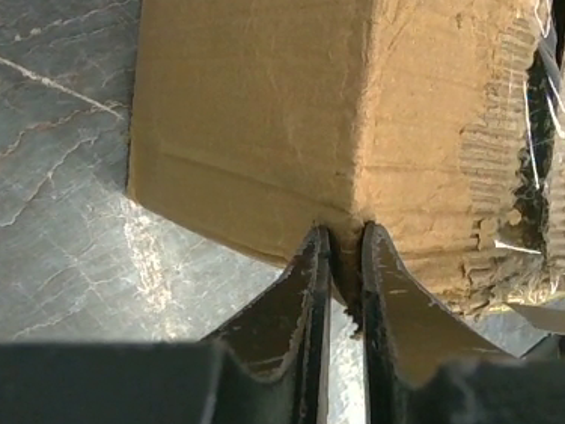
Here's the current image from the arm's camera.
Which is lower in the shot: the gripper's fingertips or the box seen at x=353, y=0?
the gripper's fingertips

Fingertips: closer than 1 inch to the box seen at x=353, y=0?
no

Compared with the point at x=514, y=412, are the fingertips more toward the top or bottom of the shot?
top

